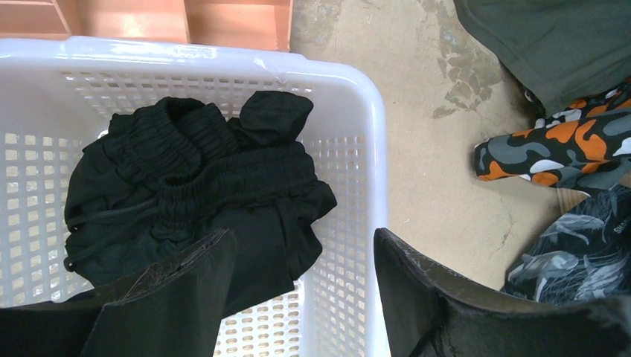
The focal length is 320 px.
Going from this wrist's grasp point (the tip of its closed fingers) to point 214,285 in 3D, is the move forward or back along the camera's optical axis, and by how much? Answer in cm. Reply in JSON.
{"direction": "back", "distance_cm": 3.0}

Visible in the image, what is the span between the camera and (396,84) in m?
0.36

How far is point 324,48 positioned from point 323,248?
0.674ft

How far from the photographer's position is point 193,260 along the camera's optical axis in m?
0.10

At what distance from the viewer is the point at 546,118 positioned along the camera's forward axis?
1.219ft

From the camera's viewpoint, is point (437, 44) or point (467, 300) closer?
point (467, 300)

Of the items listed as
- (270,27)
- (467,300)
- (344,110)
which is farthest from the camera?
(270,27)

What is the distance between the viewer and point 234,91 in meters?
0.24

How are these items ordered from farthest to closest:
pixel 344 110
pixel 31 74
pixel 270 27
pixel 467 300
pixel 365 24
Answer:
pixel 365 24 → pixel 270 27 → pixel 344 110 → pixel 31 74 → pixel 467 300

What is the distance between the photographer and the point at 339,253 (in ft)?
0.93

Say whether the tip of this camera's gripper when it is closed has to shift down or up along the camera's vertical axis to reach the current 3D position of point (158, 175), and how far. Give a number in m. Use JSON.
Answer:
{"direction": "up", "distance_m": 0.029}

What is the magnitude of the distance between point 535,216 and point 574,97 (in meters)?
0.16

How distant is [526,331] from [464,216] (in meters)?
0.38

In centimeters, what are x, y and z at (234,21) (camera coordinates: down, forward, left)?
(-15.3, 30.4, 8.3)

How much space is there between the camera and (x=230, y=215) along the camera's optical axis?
0.23m

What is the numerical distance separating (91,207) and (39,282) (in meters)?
0.07

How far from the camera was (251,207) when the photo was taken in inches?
9.41

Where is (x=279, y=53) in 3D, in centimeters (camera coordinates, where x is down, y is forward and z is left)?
(-8.7, 21.7, 2.8)

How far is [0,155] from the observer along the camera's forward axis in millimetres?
194

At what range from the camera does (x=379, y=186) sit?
9.64 inches

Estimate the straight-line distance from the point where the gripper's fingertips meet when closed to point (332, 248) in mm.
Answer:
152

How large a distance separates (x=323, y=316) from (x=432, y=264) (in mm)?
239

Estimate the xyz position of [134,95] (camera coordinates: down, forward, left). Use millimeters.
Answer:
(-62, 229, 134)

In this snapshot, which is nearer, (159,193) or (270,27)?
(159,193)

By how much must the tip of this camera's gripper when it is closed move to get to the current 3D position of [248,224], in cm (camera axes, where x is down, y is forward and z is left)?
(0.6, 8.7, 4.5)

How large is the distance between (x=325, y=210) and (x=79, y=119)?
0.21 m
